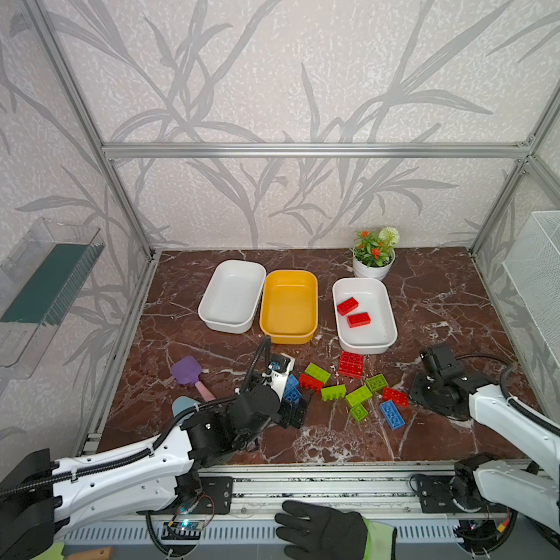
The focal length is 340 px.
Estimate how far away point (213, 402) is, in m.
0.62
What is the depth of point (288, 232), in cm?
121.4
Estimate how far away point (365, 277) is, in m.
1.07
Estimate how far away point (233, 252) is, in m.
1.24
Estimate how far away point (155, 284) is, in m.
1.14
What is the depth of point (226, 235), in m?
1.23
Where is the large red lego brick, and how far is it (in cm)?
(350, 365), 94.2 cm
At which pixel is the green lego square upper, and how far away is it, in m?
(377, 382), 0.901 m
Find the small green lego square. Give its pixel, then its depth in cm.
(359, 412), 85.1 cm
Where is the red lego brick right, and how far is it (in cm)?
(344, 308), 103.9 cm
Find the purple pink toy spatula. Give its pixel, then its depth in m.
(185, 370), 0.940 m
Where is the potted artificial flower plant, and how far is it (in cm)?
(372, 256), 101.4 cm
